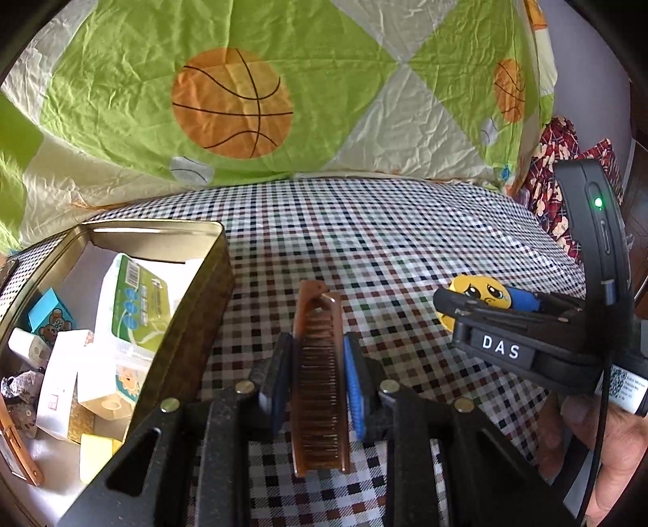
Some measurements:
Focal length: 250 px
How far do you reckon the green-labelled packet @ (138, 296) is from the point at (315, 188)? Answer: about 28.9 centimetres
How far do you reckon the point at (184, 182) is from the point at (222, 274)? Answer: about 23.4 centimetres
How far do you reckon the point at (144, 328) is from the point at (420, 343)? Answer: about 17.7 centimetres
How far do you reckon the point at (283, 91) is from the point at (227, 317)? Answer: about 27.2 centimetres
